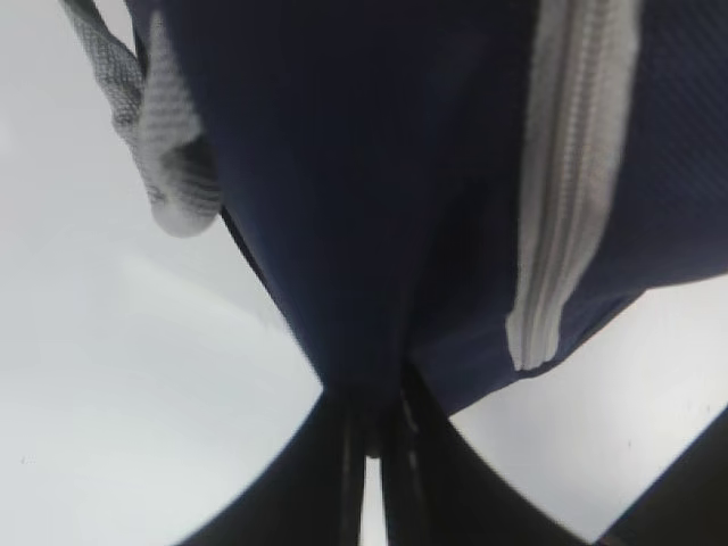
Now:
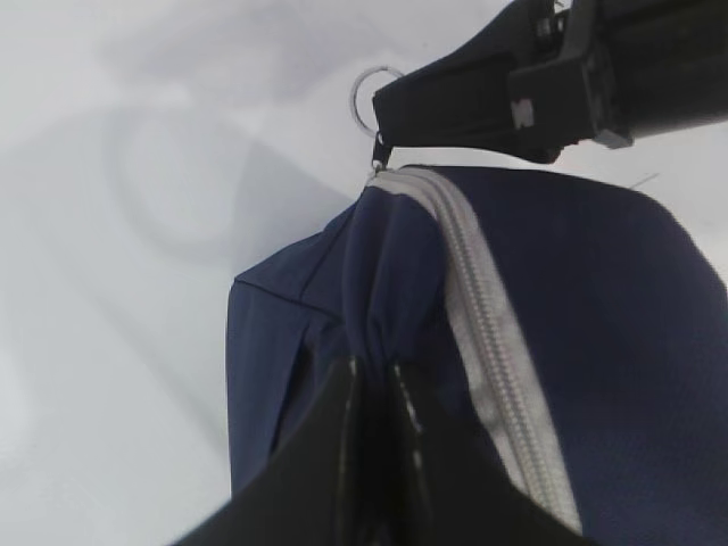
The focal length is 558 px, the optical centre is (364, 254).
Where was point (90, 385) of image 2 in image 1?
[80, 155]
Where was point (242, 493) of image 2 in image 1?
on the gripper
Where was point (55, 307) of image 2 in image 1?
[33, 77]
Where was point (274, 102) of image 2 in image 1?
out of view
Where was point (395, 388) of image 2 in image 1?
on the gripper
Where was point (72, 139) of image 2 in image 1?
out of view
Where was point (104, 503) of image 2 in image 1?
[111, 274]
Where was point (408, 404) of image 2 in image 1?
on the gripper
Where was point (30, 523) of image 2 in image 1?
[39, 297]
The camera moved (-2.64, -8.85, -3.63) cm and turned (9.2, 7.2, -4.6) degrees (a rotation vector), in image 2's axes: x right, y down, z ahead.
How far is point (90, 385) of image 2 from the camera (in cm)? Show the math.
In image 1: (80, 155)
Lens distortion: small
With the camera's turn undone = (80, 155) rotated by (-9.2, -7.2, 4.6) degrees = (-2, 215)
Parallax in y = 215 − 385 = -170 px
Pixels from centre = 215 − 254 = -39 px
Depth = (focal length × move down − pixels from centre × move ahead) ÷ parallax = (558 × (-8.85) − (-39) × (-3.63)) ÷ (-170) = (-4938.3 − 141.57) ÷ (-170) = -5079.87 ÷ (-170) = 29.9 cm
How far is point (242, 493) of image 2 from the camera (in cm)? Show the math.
In image 1: it moves with the camera, so can't triangulate
Estimated depth ≈ 7.2 cm
